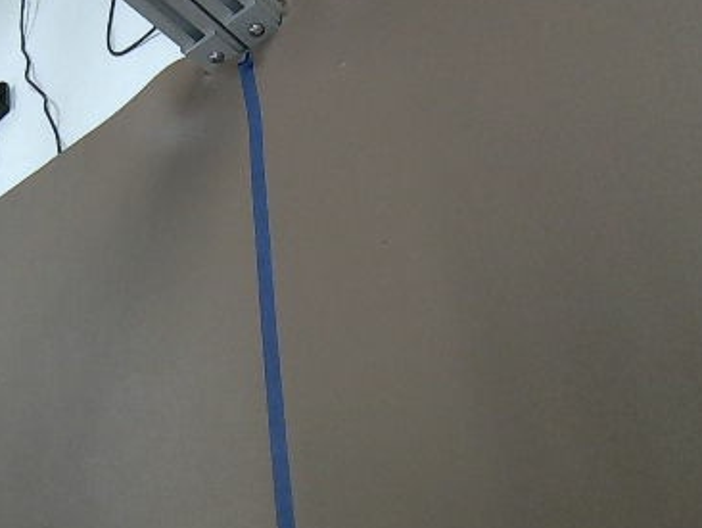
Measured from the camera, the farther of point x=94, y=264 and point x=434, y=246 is point x=94, y=264.
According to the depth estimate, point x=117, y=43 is 90.5 centimeters from the camera.
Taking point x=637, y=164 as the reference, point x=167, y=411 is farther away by 10.3 centimeters.
